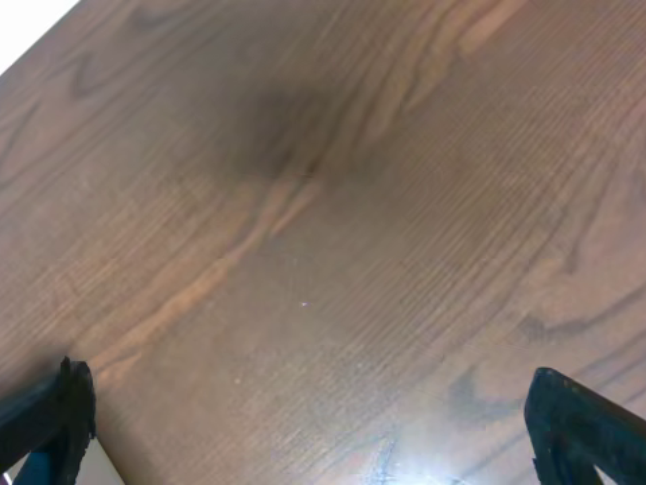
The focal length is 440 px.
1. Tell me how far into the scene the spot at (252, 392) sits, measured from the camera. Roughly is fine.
349 millimetres
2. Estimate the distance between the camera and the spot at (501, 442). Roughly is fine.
313 millimetres
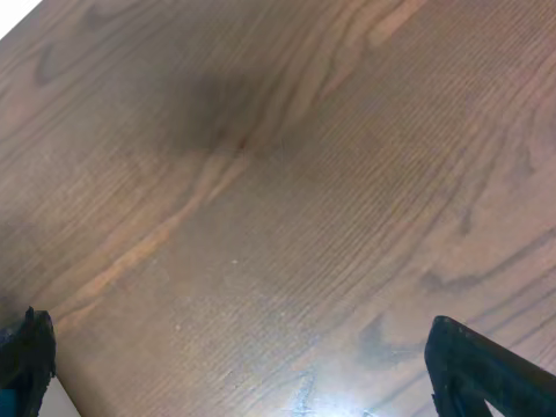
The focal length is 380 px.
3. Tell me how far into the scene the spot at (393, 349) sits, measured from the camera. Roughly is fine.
326 millimetres
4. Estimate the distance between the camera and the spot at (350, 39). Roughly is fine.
384 millimetres
